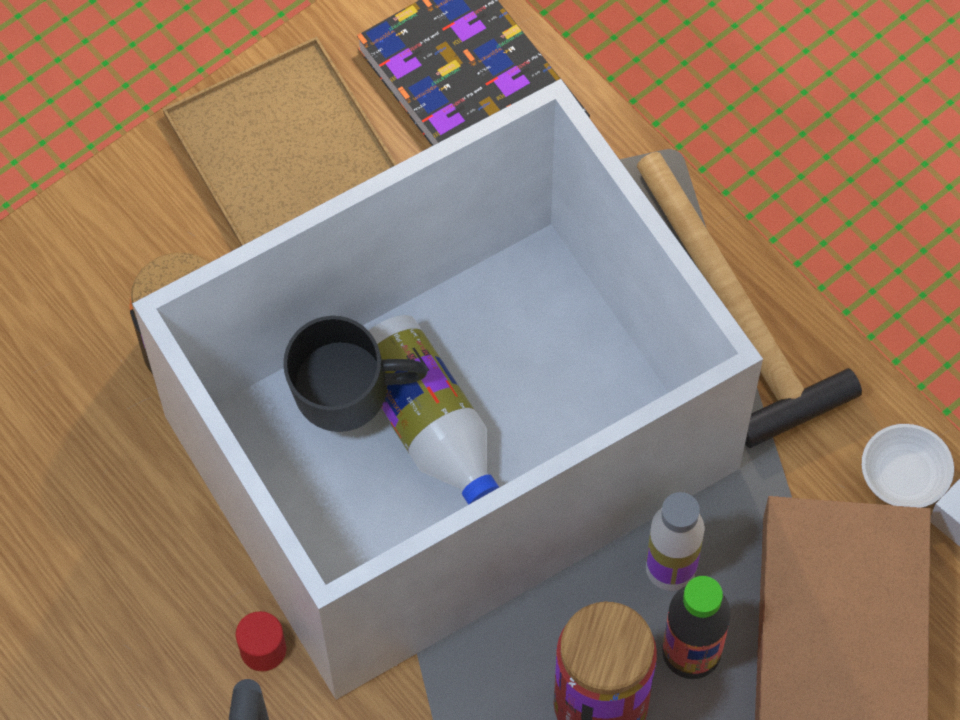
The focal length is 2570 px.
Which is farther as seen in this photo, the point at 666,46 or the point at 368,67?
the point at 666,46

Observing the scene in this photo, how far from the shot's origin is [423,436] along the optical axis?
2.156 meters

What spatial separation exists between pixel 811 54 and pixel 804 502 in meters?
1.074

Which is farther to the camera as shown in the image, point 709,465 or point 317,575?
point 709,465

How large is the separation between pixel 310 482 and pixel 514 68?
1.445 ft

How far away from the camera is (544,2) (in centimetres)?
312.6

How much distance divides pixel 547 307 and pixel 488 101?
0.208 metres

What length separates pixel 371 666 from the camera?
210.3 centimetres

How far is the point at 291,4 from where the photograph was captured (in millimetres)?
3128

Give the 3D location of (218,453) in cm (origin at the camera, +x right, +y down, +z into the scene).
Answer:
(-20.5, 7.3, 201.2)

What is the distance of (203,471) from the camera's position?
2.175m

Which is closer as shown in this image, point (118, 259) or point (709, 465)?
point (709, 465)

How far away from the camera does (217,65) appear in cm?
309.1

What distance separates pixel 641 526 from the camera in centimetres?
218.7

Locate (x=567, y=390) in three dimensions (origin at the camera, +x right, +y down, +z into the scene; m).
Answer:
(0.076, 0.027, 2.239)

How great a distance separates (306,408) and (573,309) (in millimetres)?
287

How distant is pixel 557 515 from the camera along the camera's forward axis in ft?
6.720
